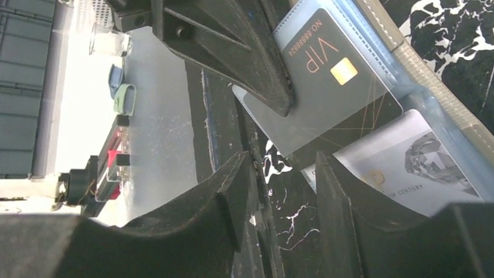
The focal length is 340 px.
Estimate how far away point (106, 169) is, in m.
0.930
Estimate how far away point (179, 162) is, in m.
0.529
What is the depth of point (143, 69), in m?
0.799
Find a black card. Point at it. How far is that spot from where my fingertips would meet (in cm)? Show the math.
Where the fingertips would meet: pixel (281, 158), depth ≈ 14.9 cm
Black card: pixel (346, 105), depth ≈ 14.9 cm
Forward = object depth - fingertip depth = 14.9 - 14.9 = 0.0 cm
Right of the fingertips ≈ 2.9 cm
Down from the fingertips ≈ -2.3 cm
Straight-line distance = √(forward² + right² + down²) = √(0.0² + 2.9² + (-2.3)²) = 3.7 cm
